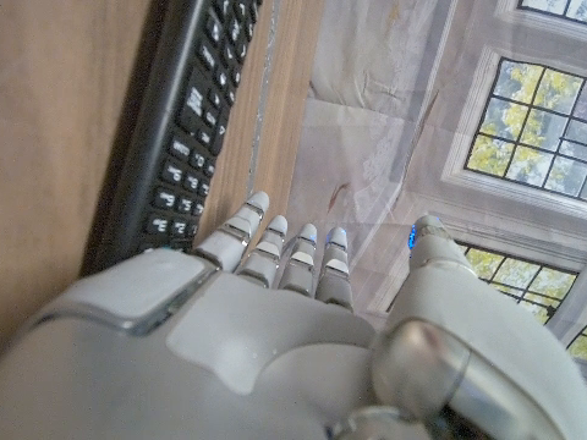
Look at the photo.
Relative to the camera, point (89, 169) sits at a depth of 9.3 centimeters.
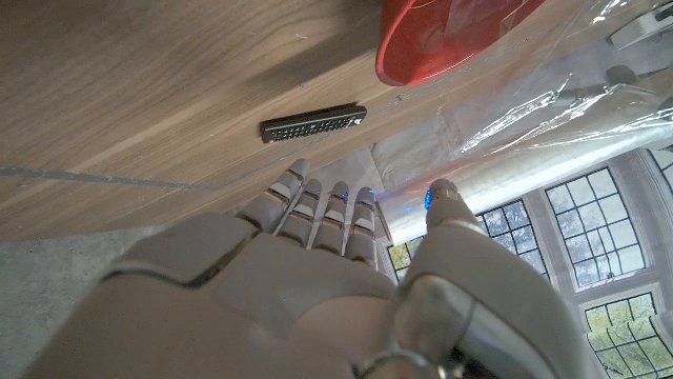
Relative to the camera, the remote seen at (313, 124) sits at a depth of 34.6 centimeters.
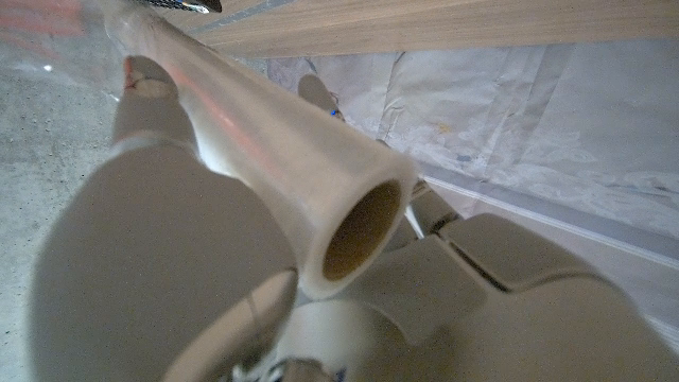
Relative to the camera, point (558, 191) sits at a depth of 31.7 centimeters.
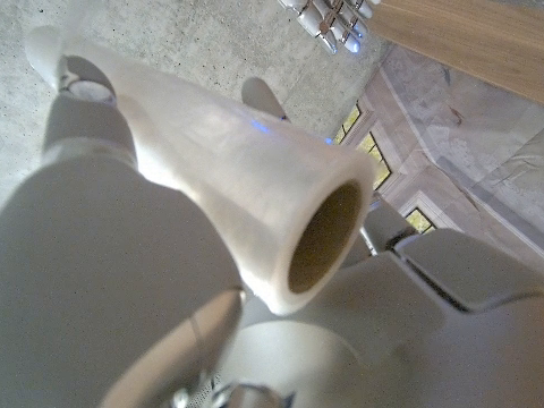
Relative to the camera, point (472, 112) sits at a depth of 57.6 centimeters.
